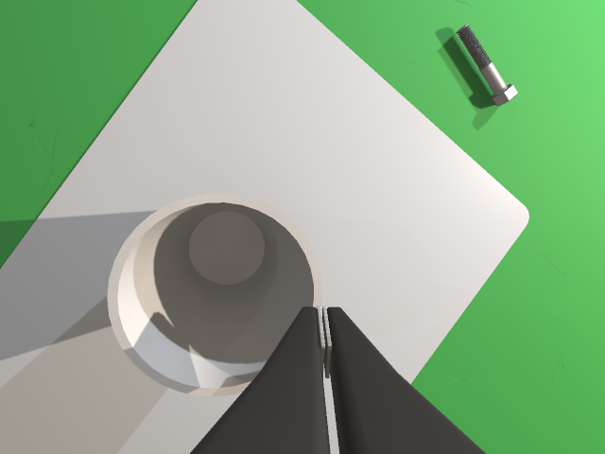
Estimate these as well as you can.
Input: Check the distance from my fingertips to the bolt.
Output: 19 cm
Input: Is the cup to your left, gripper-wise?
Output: yes
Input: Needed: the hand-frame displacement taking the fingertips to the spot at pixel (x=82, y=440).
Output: left by 13 cm; down by 12 cm; forward by 5 cm
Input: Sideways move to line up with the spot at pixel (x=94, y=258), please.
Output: left by 12 cm
